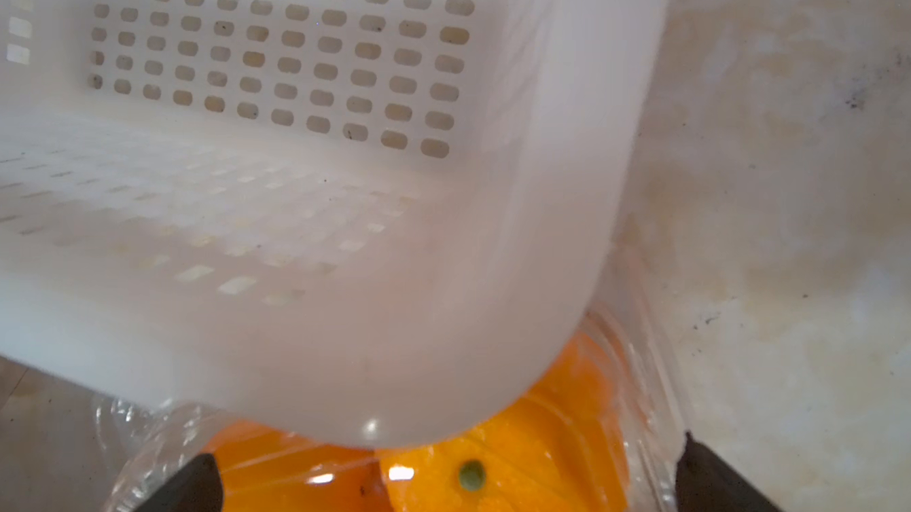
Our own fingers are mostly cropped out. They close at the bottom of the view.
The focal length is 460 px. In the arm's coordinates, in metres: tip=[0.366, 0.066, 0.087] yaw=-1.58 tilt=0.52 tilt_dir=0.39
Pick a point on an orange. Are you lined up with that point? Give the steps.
Orange: pixel (507, 500)
Where the gripper would land: (460, 430)
Error right in the picture ≈ 0.012 m
Error up in the picture ≈ -0.016 m
Picture right, in the arm's axes = (cos(yaw), sin(yaw)) = (cos(-1.58), sin(-1.58)) = (-0.009, -1.000)
Picture up, in the arm's axes = (-sin(yaw), cos(yaw)) = (1.000, -0.009)
Move = error right × picture right + error up × picture up = 0.012 × (-0.009, -1.000) + (-0.016) × (1.000, -0.009) = (-0.016, -0.012) m
Target = tip + move = (0.366, 0.066) + (-0.016, -0.012) = (0.350, 0.054) m
Length of the move = √((-0.016)² + (-0.012)²) = 0.02000 m
Lined up (within 0.02 m)? 0.02000 ≥ 0.02, so no
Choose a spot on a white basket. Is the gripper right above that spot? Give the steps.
White basket: pixel (212, 96)
Where the gripper would land: (460, 430)
Error right in the picture ≈ -0.119 m
Error up in the picture ≈ 0.103 m
Picture right, in the arm's axes = (cos(yaw), sin(yaw)) = (cos(-1.58), sin(-1.58)) = (-0.009, -1.000)
Picture up, in the arm's axes = (-sin(yaw), cos(yaw)) = (1.000, -0.009)
Move = error right × picture right + error up × picture up = -0.119 × (-0.009, -1.000) + 0.103 × (1.000, -0.009) = (0.104, 0.118) m
Target = tip + move = (0.366, 0.066) + (0.104, 0.118) = (0.470, 0.184) m
Length of the move = √(0.104² + 0.118²) = 0.157 m
Lined up (within 0.02 m)? 0.157 ≥ 0.02, so no
